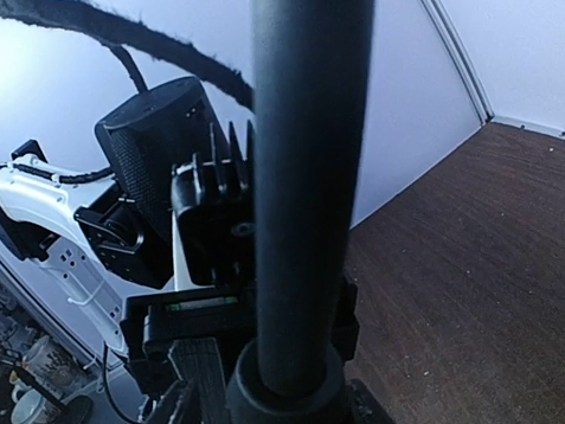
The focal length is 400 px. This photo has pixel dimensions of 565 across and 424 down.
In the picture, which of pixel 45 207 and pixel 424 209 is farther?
pixel 424 209

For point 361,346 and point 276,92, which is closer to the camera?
point 276,92

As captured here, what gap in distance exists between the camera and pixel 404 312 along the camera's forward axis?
50.8 centimetres

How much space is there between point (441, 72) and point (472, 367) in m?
0.594

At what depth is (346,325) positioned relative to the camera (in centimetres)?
17.7

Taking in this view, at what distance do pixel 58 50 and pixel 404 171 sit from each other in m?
0.698

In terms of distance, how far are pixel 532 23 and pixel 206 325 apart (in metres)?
0.636

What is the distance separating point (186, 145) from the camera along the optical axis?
0.187 m

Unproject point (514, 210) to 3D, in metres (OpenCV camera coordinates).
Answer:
(0.336, 0.002, 0.516)

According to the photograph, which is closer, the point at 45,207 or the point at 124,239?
the point at 124,239

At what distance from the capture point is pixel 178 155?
187 millimetres

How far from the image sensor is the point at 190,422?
8.2 centimetres

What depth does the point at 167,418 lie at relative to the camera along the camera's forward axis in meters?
0.074

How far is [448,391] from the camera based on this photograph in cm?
37.5

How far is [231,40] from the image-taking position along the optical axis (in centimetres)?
64.7

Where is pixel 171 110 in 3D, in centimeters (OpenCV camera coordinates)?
(-5.3, -4.8, 18.1)

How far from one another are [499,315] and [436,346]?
81mm

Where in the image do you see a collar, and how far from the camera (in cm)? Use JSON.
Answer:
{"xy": [290, 399], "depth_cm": 6.5}
